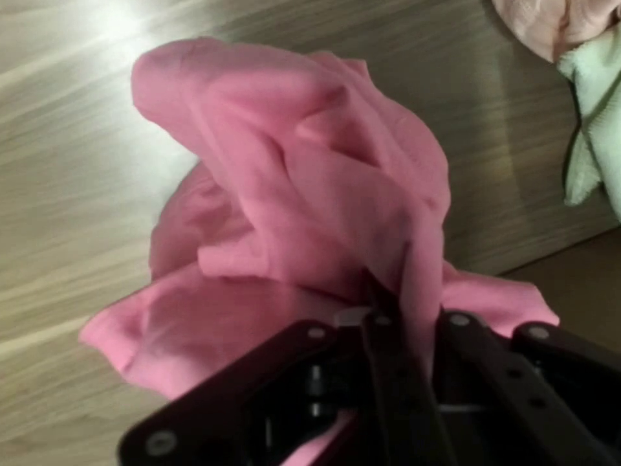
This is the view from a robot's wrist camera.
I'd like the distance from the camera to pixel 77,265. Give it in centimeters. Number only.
34.7
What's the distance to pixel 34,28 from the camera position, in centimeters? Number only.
28.8
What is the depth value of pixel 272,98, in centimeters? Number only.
14.9
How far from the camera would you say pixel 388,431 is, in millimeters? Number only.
79
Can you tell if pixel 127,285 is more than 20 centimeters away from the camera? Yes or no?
Yes.
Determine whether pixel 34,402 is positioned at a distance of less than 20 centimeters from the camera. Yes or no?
No.
